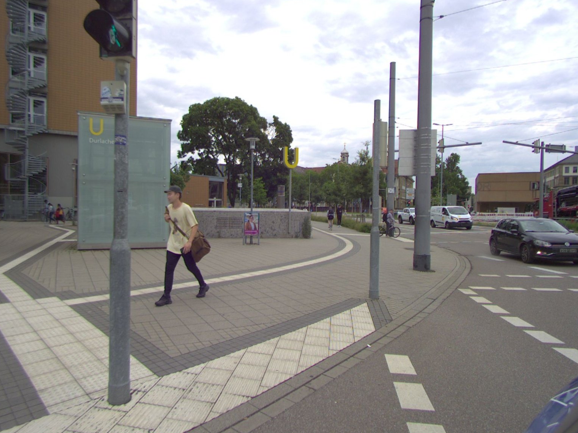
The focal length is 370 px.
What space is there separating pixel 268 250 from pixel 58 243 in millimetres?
7826

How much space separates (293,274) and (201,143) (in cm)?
6471

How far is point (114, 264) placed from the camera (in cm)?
857

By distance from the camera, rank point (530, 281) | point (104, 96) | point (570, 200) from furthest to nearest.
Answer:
point (570, 200), point (530, 281), point (104, 96)

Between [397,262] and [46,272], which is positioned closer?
[46,272]

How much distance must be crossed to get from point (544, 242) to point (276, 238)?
10.2 m

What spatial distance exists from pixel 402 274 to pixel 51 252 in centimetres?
982

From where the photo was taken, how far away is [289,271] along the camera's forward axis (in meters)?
8.90

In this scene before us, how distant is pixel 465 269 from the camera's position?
35.7ft

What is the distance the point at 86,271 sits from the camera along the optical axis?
24.9ft

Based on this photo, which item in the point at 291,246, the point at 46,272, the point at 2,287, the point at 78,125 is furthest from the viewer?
the point at 291,246

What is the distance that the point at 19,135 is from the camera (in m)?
30.1

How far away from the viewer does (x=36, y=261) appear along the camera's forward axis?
29.2ft

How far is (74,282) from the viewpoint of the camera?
660cm

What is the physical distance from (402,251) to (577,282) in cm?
618

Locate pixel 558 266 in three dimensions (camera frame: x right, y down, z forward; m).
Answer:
(7.82, 1.40, 11.56)

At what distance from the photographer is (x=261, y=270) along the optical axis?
8838 millimetres

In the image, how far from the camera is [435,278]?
357 inches

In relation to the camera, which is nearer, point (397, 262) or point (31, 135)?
point (397, 262)

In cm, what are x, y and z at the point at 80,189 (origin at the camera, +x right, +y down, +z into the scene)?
(-649, -80, 1119)

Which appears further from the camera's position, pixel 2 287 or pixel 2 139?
pixel 2 139

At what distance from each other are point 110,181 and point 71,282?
226 inches

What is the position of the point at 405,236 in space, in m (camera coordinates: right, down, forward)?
(7.67, 1.25, 25.43)
